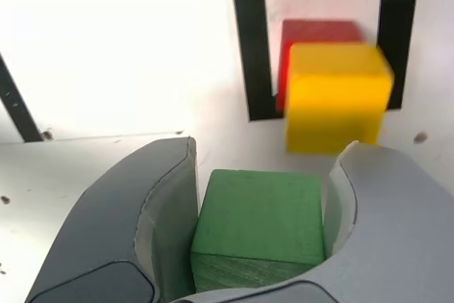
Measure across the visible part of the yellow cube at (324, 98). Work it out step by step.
Real size ≈ 4.1 cm
Edges: (287, 98), (388, 98)
Size in the image = 388 - 287 = 101 px
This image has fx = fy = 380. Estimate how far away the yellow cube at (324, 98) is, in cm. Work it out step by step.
Depth = focal length * real size / size in the image = 380 * 4.1 / 101 = 15.4 cm
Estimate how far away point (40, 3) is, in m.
0.239
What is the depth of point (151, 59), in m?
0.249
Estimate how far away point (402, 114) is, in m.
0.241
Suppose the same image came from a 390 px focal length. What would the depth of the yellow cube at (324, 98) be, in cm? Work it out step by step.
Depth = focal length * real size / size in the image = 390 * 4.1 / 101 = 15.8 cm
